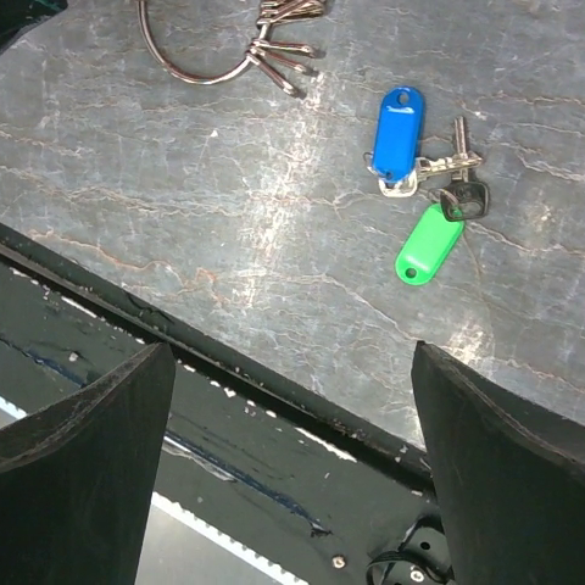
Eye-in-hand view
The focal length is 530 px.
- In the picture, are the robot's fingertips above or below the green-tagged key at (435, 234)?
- Below.
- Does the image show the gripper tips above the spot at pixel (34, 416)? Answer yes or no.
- Yes.
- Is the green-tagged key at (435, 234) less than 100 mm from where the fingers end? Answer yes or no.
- No.
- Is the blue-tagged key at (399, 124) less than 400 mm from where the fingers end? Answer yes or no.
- Yes.
